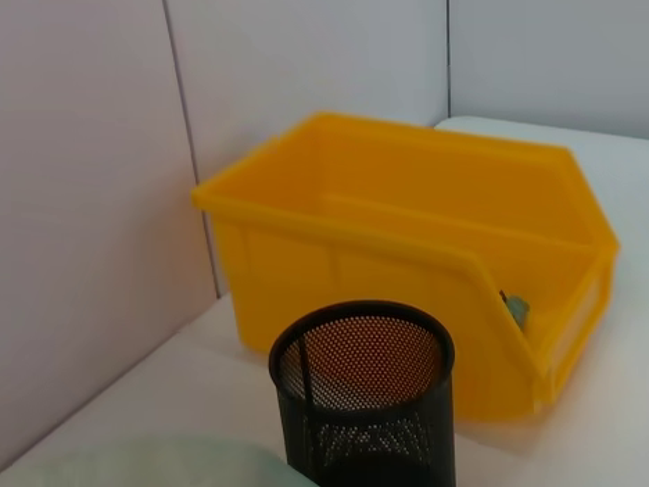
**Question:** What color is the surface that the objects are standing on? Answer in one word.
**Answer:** White

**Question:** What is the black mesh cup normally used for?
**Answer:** Holding pens and pencils

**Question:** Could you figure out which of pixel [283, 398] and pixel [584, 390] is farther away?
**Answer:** Pixel [584, 390].

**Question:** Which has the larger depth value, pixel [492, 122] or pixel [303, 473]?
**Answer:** Pixel [492, 122].

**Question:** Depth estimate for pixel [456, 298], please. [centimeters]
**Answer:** 42.7 centimeters.

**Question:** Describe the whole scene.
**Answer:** A yellow-orange plastic bin with a low, open front sits on a white surface near pale panels. A black mesh cup stands in front of it, and a small greenish object is partly visible inside the bin. Part of a pale, blurry object shows at the bottom left.

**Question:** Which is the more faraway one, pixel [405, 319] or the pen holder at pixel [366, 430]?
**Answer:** Pixel [405, 319].

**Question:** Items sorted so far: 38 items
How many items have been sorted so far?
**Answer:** So far, 38 items have been sorted.

